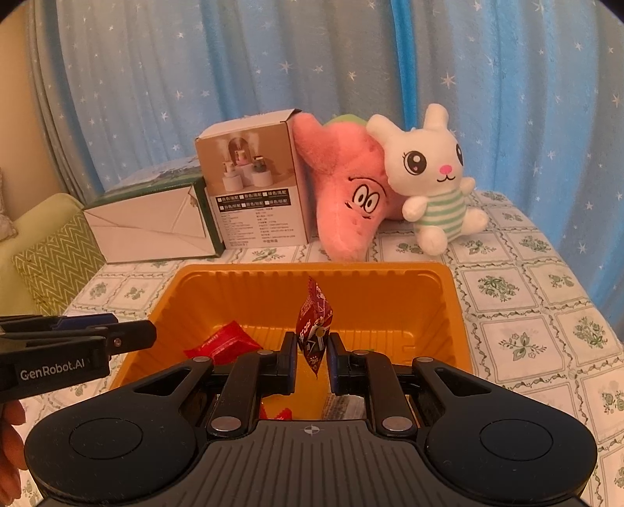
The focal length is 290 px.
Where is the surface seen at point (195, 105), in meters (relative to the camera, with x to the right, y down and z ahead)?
(-0.306, -0.434, 0.642)

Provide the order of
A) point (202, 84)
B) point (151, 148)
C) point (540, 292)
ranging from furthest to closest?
1. point (151, 148)
2. point (202, 84)
3. point (540, 292)

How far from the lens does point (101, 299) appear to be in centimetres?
39.5

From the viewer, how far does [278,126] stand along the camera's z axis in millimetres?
333

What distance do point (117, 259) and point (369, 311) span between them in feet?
1.555

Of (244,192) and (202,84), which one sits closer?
(244,192)

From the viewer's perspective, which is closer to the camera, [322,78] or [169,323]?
[169,323]

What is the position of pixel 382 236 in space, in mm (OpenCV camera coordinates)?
(105, -49, 415)

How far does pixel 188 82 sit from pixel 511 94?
75.6 centimetres

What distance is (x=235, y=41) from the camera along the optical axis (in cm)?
52.8

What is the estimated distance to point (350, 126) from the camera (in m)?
0.370

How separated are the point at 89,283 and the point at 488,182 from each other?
0.819m

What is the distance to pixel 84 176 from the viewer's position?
3.217 ft

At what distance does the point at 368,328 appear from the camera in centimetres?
27.9

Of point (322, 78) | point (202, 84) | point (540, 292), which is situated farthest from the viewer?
point (202, 84)

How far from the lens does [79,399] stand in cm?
24.7

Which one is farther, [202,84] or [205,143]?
[202,84]

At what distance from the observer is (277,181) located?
14.81 inches

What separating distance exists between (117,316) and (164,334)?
17.8 centimetres

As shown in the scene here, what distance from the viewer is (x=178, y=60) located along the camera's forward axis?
55.7 centimetres

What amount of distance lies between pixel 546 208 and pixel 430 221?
0.439 metres

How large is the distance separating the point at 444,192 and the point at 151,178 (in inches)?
18.51

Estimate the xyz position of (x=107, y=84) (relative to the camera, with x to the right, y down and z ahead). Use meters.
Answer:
(-0.718, -0.655, 0.687)
